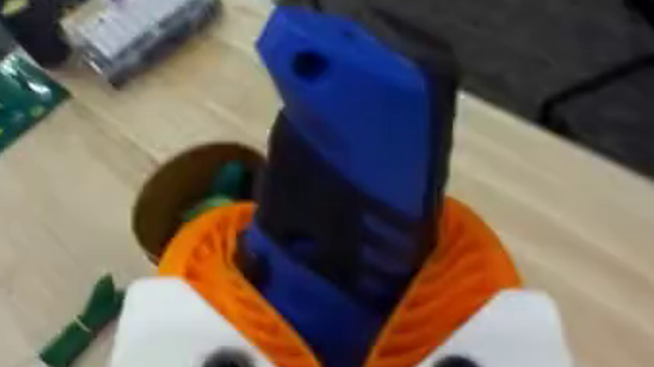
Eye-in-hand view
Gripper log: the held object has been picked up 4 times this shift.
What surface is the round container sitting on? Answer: On the light wood table
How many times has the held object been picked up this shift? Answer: 4 times
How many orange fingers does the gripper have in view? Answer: There are two orange fingers in view.
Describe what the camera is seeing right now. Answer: A gripper with orange ribbed fingers and white mounts holds a blue and black object above a light wood table, with a round container and some green items on the table.
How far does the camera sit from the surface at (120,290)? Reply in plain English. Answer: Around 717 mm.
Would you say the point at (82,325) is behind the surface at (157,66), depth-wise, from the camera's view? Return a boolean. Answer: False
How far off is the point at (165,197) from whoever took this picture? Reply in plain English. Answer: Its depth is about 694 mm.
